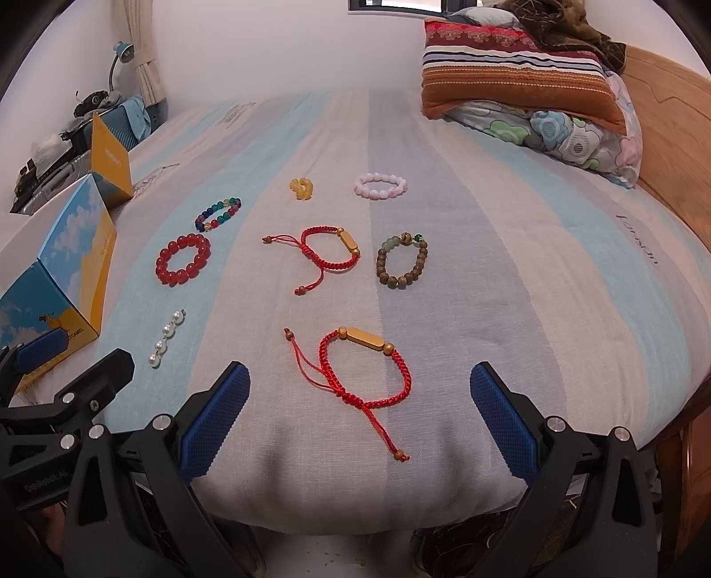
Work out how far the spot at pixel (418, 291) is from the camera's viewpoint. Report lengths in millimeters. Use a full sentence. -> Looking through the camera, the spot at pixel (418, 291) is about 230 millimeters away.
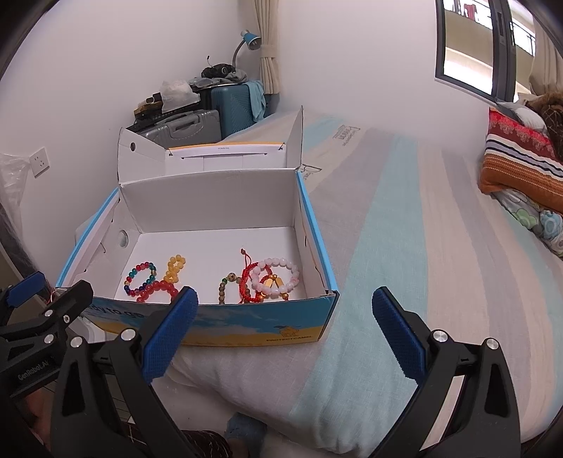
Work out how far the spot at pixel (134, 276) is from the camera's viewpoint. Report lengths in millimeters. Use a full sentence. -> Looking through the camera, the spot at pixel (134, 276) is about 300 millimeters away.
